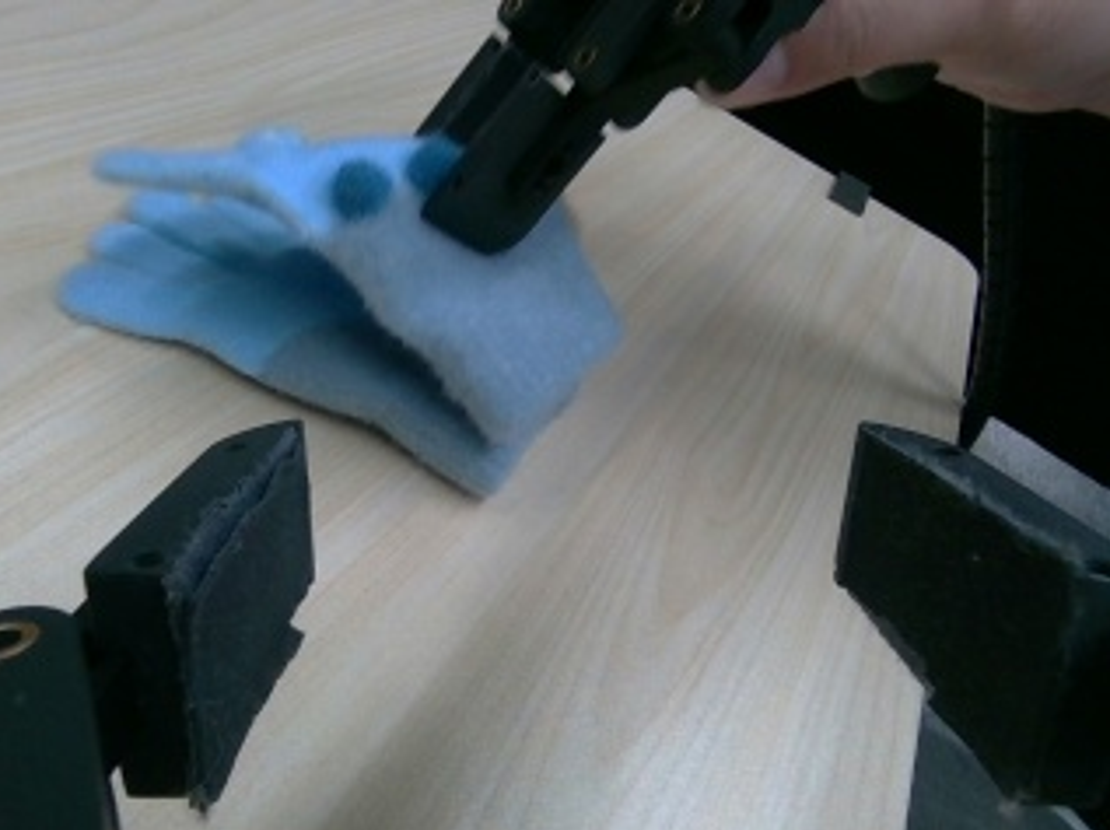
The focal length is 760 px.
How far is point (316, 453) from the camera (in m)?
0.19
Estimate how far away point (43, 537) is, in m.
0.15
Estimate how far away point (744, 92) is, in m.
0.15
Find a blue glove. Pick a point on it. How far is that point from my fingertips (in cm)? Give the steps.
Where the fingertips would meet: at (576, 471), depth: about 11.4 cm
Blue glove: at (281, 267), depth: about 20.8 cm
Forward = object depth - fingertip depth = 20.8 - 11.4 = 9.4 cm
Right of the fingertips: about -7.2 cm
Down from the fingertips: about -4.9 cm
Straight-line distance = sqrt(forward^2 + right^2 + down^2) = sqrt(9.4^2 + (-7.2)^2 + (-4.9)^2) = 12.8 cm
